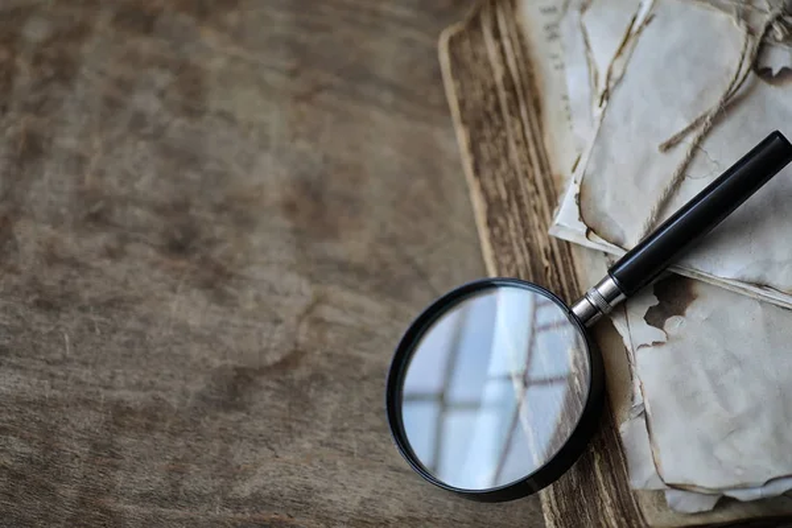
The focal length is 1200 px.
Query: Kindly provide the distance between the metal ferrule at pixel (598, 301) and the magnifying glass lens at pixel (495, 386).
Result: roughly 5 centimeters
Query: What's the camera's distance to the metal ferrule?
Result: roughly 42 centimeters
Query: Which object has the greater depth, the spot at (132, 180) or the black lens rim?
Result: the spot at (132, 180)
